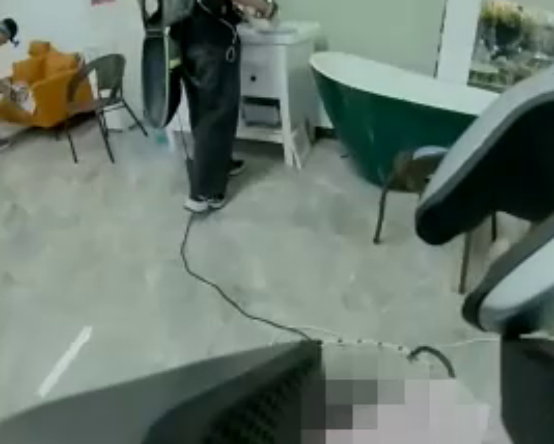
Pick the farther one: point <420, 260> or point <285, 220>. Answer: point <285, 220>
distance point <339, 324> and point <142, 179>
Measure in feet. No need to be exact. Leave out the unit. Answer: 5
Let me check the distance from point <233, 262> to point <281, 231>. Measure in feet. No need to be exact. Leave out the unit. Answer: 1
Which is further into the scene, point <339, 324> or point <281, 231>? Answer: point <281, 231>
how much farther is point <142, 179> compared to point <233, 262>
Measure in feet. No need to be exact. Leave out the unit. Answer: 2
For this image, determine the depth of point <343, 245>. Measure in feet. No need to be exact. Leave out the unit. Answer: 5
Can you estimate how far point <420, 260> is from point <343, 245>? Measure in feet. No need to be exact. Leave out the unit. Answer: 1
